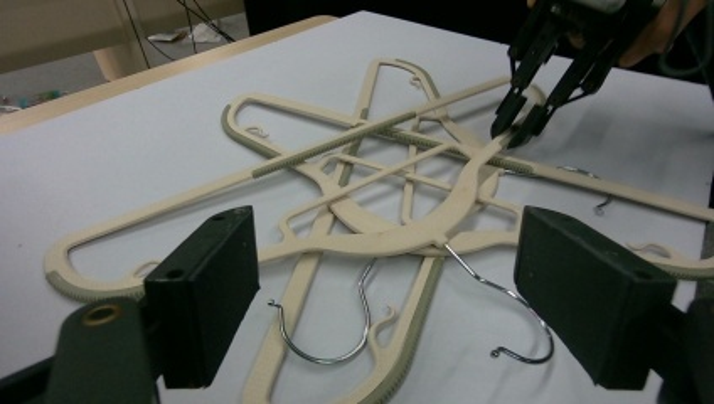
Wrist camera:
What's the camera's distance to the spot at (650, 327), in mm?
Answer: 66 millimeters.
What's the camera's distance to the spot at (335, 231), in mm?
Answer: 243 millimeters.
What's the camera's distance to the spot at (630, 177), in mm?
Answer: 290 millimeters.
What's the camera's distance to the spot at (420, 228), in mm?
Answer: 234 millimeters.
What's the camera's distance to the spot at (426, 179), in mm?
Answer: 276 millimeters.
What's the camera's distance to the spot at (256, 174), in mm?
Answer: 279 millimeters.
